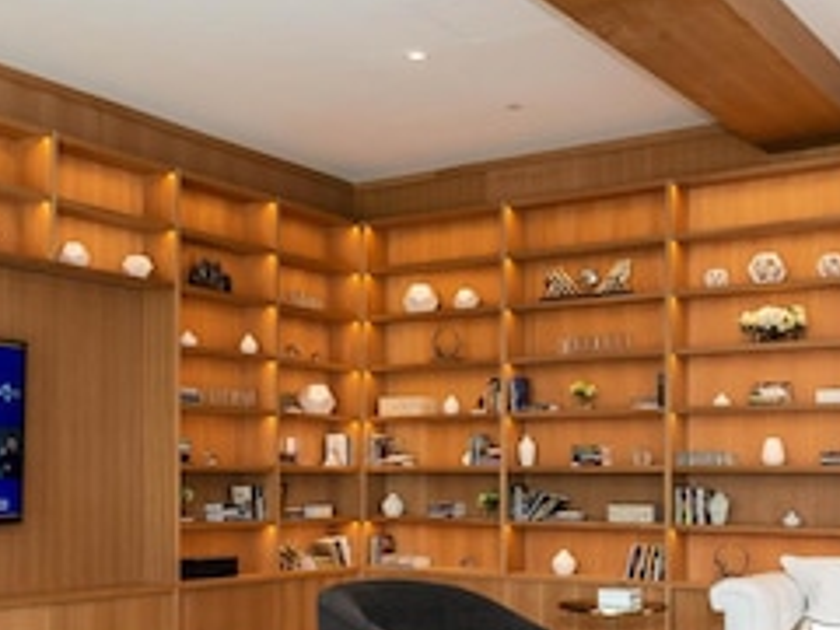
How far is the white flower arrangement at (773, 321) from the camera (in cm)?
726.6
